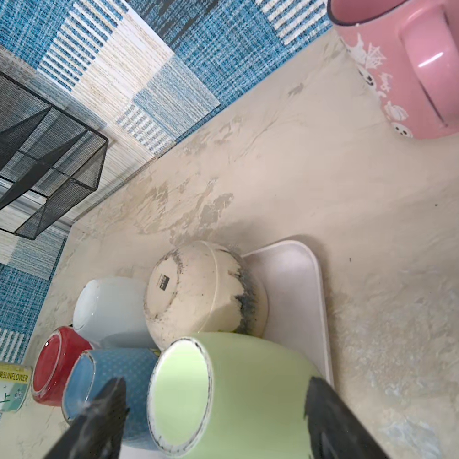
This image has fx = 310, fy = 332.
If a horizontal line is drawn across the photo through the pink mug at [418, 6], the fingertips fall below it.
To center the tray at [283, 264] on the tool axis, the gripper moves 6.2 centimeters right and 7.6 centimeters down.
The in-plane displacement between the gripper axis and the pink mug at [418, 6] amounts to 10.5 centimeters right and 11.0 centimeters up.
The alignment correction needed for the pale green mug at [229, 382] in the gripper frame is 0.6 centimeters right and 5.9 centimeters down.
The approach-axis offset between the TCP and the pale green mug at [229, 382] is 5.1 centimeters.
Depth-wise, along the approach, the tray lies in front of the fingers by 18.5 centimeters.
